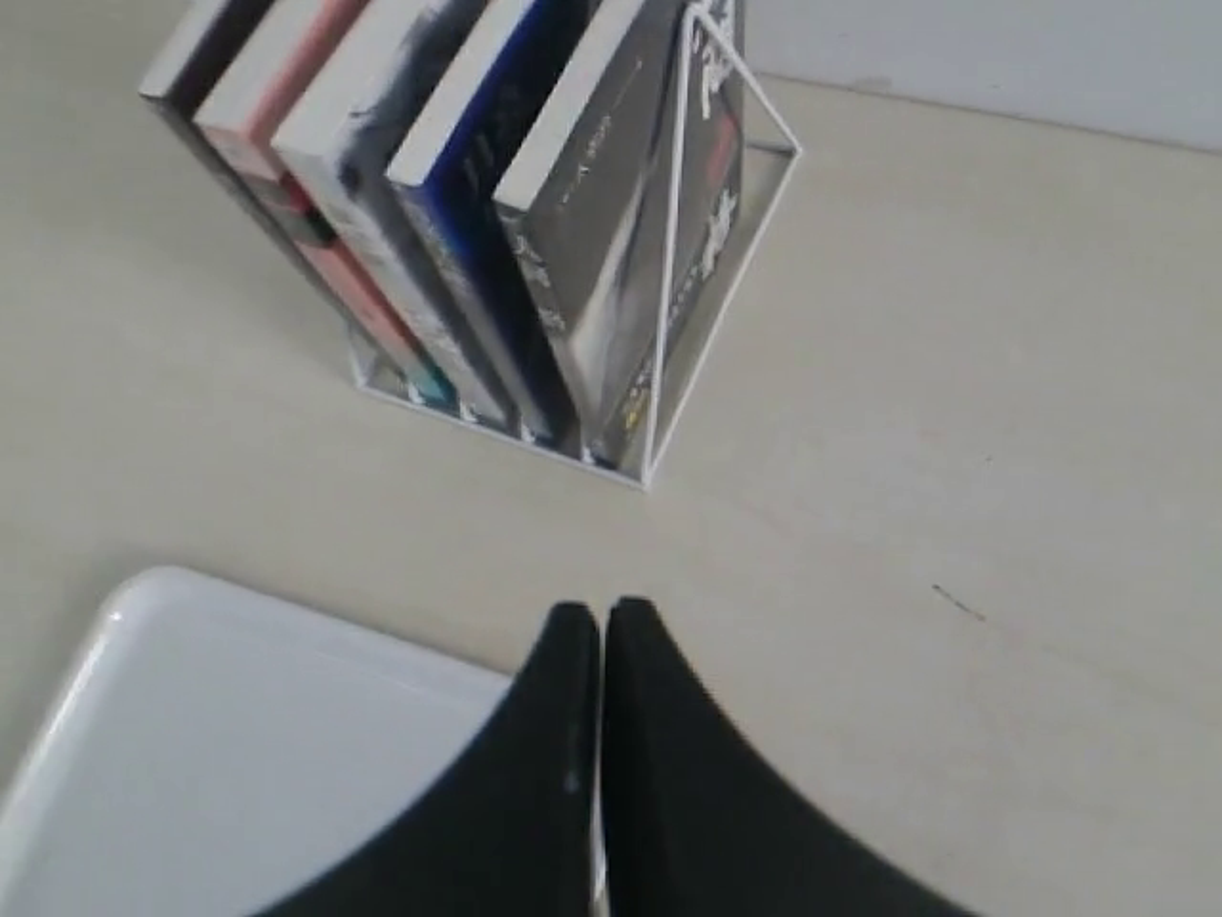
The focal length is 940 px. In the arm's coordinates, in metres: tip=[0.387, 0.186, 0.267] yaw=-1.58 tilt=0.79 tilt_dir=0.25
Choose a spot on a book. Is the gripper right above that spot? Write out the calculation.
Book: at (337, 142)
Going straight down, the gripper lands at: (768, 773)
Offset right in the image ~ -0.091 m
Offset up in the image ~ 0.151 m
Image right, in the arm's axes = (cos(yaw), sin(yaw)) = (cos(-1.58), sin(-1.58)) = (-0.009, -1.000)
Image up, in the arm's axes = (-sin(yaw), cos(yaw)) = (1.000, -0.009)
Move = offset right * image right + offset up * image up = -0.091 * (-0.009, -1.000) + 0.151 * (1.000, -0.009) = (0.152, 0.090) m
New position = tip + move = (0.387, 0.186) + (0.152, 0.090) = (0.539, 0.276) m
Distance to move = sqrt(0.152**2 + 0.090**2) = 0.177 m
Lined up (within 0.02 m)? 0.177 >= 0.02, so no
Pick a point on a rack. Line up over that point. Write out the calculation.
Rack: at (770, 161)
Going straight down, the gripper lands at: (768, 773)
Offset right in the image ~ 0.018 m
Offset up in the image ~ 0.290 m
Image right, in the arm's axes = (cos(yaw), sin(yaw)) = (cos(-1.58), sin(-1.58)) = (-0.009, -1.000)
Image up, in the arm's axes = (-sin(yaw), cos(yaw)) = (1.000, -0.009)
Move = offset right * image right + offset up * image up = 0.018 * (-0.009, -1.000) + 0.290 * (1.000, -0.009) = (0.290, -0.021) m
New position = tip + move = (0.387, 0.186) + (0.290, -0.021) = (0.677, 0.165) m
Distance to move = sqrt(0.290**2 + (-0.021)**2) = 0.291 m
Lined up to begin with (within 0.02 m)? 0.291 >= 0.02, so no
